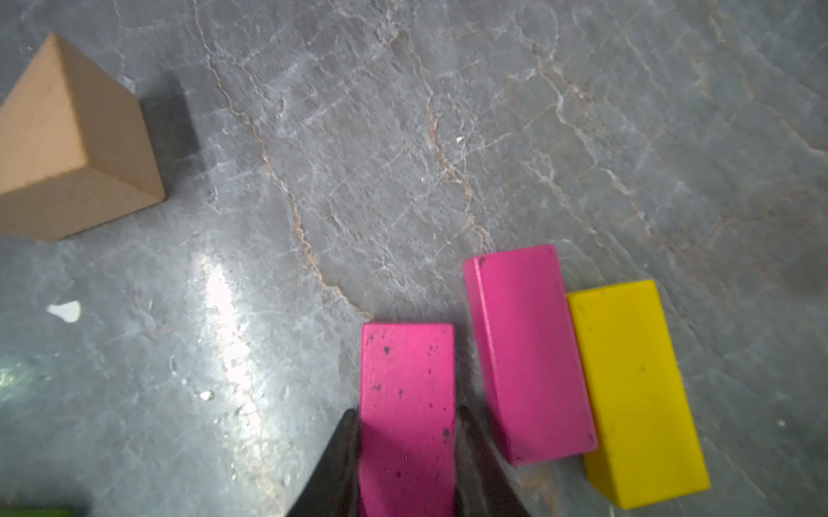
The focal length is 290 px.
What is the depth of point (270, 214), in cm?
10.8
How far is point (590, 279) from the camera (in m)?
0.110
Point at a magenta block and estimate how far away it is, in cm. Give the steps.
Position in the image: (406, 392)
Edges: (361, 420), (454, 420)
Apparent size = 454 - 361 = 93 px
Physical size ≈ 2.8 cm
Distance from the camera = focal length · physical size / apparent size = 290 · 2.8 / 93 = 8.7 cm
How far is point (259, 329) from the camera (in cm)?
10.2
